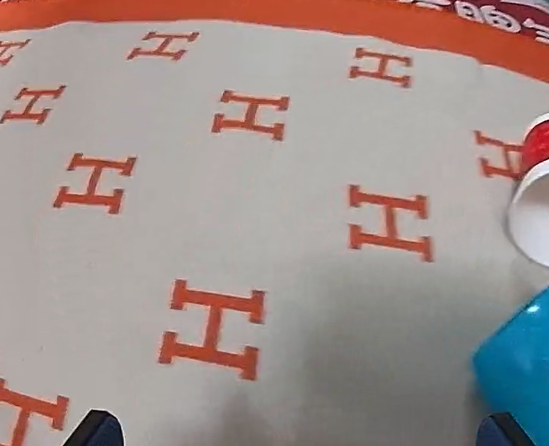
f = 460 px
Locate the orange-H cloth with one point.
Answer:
(147, 233)
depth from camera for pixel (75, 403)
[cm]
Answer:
17.7cm.
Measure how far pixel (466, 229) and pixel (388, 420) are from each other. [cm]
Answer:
11.4cm.
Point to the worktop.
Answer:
(222, 24)
